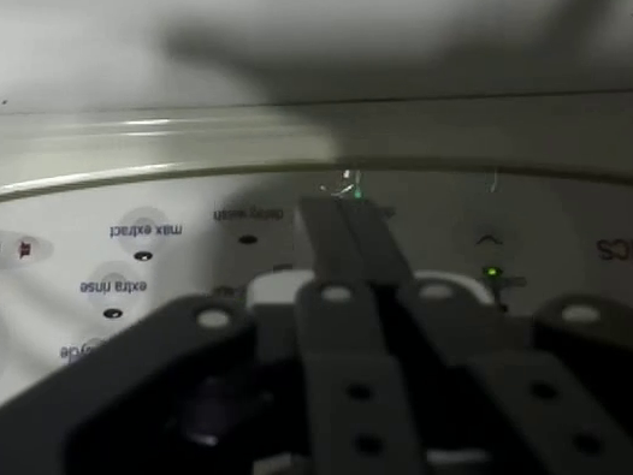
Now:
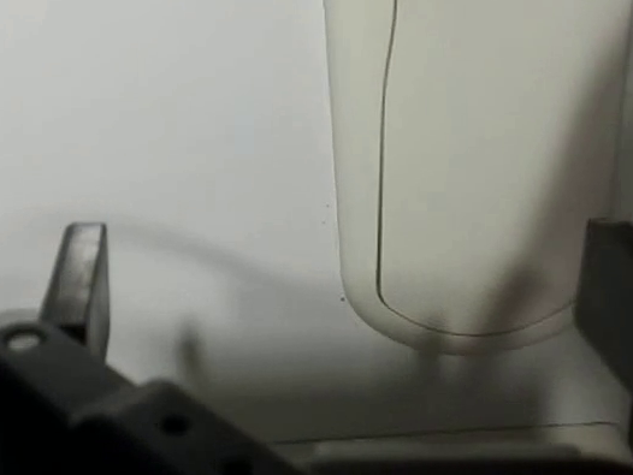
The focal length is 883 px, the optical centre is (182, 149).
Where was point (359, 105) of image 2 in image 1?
out of view
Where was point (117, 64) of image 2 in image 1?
out of view
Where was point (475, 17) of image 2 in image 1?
out of view
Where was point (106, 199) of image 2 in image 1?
out of view
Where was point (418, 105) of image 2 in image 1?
out of view
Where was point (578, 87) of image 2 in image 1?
out of view
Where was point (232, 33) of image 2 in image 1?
out of view
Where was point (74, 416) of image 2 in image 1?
on the gripper
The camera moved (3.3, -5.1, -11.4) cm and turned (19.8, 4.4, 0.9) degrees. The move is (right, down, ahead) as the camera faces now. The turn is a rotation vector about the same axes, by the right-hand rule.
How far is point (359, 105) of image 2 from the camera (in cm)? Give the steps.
Match in image 1: out of view, so can't triangulate
Depth by eye ≈ 36.5 cm
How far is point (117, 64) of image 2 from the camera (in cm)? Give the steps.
Match in image 1: out of view, so can't triangulate
Depth by eye ≈ 36.1 cm
